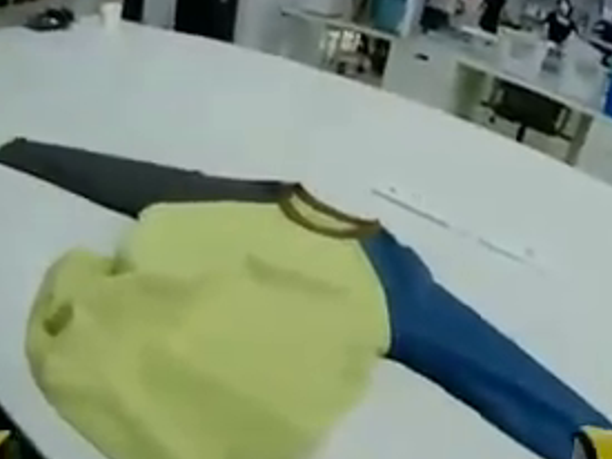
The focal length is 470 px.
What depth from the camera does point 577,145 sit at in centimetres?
229.6

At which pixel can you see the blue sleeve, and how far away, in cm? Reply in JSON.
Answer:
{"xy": [481, 357], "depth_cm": 43.6}

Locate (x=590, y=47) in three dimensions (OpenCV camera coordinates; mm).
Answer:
(1514, -962, 2031)

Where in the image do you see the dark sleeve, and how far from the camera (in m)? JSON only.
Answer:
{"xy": [103, 172], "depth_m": 0.617}

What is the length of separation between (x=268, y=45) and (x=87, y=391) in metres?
3.188

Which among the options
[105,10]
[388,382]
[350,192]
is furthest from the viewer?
[105,10]

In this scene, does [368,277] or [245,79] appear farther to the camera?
[245,79]

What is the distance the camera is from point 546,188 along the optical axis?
0.888m

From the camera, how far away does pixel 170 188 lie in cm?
61.2

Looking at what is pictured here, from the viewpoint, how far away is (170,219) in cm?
54.4

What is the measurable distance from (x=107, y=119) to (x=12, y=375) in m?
0.583

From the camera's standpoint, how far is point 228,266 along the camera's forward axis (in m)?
0.492

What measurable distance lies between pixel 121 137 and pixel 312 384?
0.548m

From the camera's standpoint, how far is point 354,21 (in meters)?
2.633

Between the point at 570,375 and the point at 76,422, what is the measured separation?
47.8cm

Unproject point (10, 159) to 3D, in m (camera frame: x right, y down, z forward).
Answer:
(-0.449, -0.108, 0.609)

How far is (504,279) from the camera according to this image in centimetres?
57.2

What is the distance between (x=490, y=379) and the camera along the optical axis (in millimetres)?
411

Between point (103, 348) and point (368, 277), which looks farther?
point (368, 277)
